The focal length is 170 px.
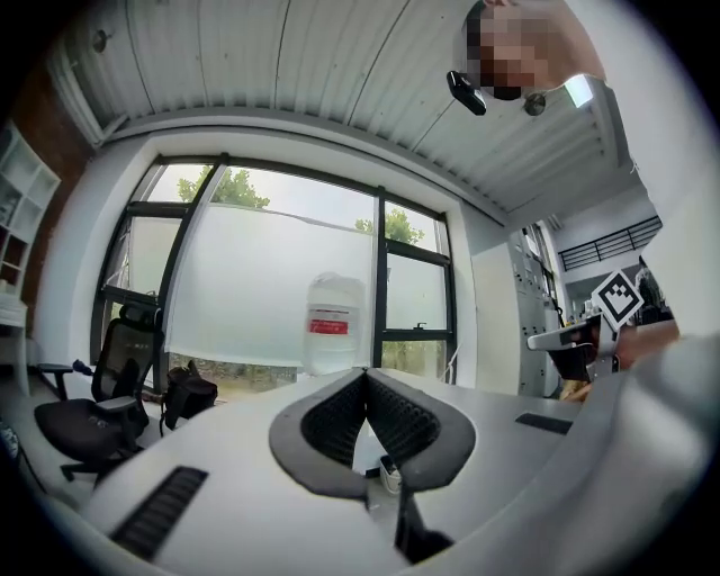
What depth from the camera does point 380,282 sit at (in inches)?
56.39

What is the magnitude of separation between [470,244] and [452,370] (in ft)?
4.486

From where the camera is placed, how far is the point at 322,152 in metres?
1.287

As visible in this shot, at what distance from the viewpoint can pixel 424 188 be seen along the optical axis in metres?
1.654

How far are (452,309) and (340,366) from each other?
1.473 m

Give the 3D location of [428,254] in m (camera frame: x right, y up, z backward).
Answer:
(0.699, 0.341, -1.718)

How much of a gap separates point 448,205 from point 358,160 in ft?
3.995

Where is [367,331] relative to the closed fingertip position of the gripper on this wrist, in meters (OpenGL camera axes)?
(0.036, -0.306, -1.240)

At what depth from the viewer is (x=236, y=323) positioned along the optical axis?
1.040 m

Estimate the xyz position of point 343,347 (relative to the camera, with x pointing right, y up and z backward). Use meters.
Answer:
(-0.074, -0.246, -0.671)

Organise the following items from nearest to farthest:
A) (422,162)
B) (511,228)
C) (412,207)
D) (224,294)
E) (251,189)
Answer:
(224,294) → (251,189) → (422,162) → (412,207) → (511,228)

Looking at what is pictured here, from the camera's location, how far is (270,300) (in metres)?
1.158

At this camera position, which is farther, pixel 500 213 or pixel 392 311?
pixel 500 213

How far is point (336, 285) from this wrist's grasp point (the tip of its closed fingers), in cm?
59.2

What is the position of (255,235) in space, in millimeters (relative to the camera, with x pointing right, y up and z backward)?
(-848, 412, -1207)

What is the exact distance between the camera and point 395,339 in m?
1.387

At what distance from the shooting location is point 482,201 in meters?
1.865

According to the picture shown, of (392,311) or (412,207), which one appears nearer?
(392,311)

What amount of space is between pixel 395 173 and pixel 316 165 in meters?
0.782

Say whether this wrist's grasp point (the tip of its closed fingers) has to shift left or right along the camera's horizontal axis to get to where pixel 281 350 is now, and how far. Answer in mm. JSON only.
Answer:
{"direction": "left", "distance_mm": 582}

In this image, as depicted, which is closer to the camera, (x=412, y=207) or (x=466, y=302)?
(x=466, y=302)

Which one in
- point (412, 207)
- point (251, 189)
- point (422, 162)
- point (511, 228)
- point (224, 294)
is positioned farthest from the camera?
point (511, 228)

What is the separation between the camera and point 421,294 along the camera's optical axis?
161.2cm

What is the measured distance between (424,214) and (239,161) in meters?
2.117

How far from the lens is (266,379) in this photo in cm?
104.0

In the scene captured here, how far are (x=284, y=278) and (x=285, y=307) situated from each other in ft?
0.730

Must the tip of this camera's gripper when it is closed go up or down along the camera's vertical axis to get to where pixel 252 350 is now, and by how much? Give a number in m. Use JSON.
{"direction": "down", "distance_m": 0.396}
